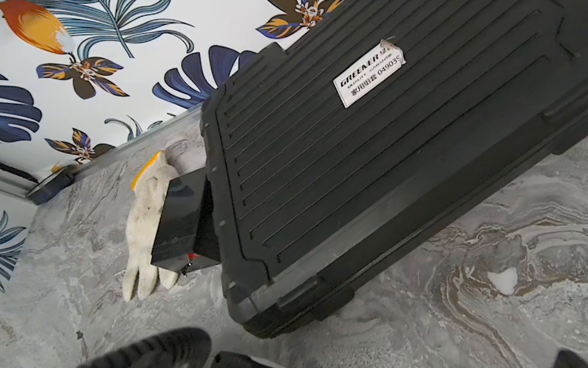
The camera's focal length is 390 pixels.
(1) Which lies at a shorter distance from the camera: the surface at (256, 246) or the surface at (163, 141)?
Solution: Closer: the surface at (256, 246)
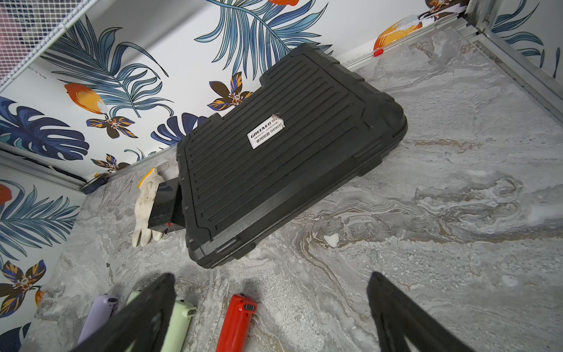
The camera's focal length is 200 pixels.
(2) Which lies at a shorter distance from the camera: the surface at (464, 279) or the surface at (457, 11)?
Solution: Closer: the surface at (464, 279)
